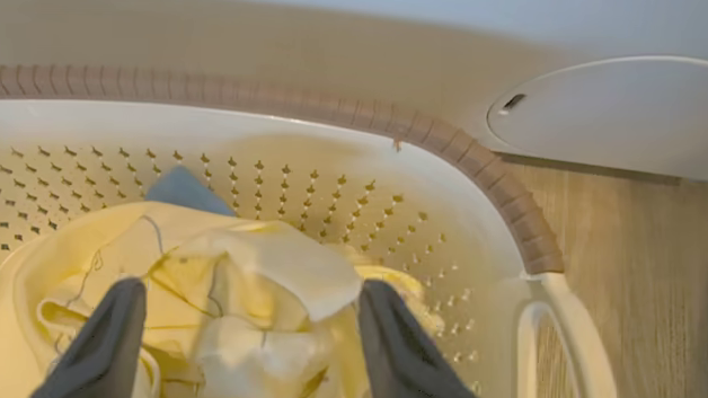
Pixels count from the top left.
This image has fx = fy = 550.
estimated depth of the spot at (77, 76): 0.20 meters
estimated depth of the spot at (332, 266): 0.20 meters
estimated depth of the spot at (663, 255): 0.38 meters
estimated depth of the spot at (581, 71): 0.25 meters
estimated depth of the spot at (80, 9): 0.23 meters
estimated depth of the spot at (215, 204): 0.25 meters
